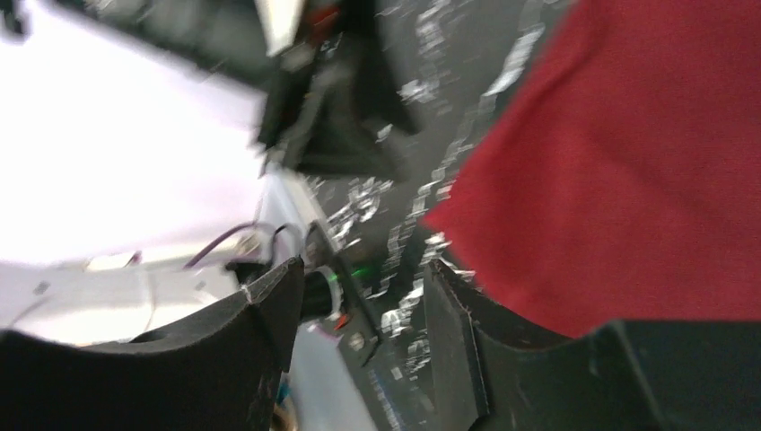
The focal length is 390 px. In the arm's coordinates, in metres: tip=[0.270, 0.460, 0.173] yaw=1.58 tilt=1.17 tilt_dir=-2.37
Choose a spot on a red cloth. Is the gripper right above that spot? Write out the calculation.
Red cloth: at (598, 219)
Spot straight below the gripper: (576, 229)
Gap right in the picture ≈ 0.012 m
Gap up in the picture ≈ 0.008 m
Picture right, in the arm's axes = (cos(yaw), sin(yaw)) = (cos(1.58), sin(1.58)) = (-0.009, 1.000)
Picture up, in the arm's axes = (-sin(yaw), cos(yaw)) = (-1.000, -0.009)
Move = gap right · picture right + gap up · picture up = 0.012 · (-0.009, 1.000) + 0.008 · (-1.000, -0.009) = (-0.008, 0.012) m
Goal = tip + move = (0.270, 0.460) + (-0.008, 0.012) = (0.262, 0.472) m
Length of the move = √((-0.008)² + 0.012²) = 0.014 m
Lined up (within 0.02 m)? 0.014 < 0.02, so yes
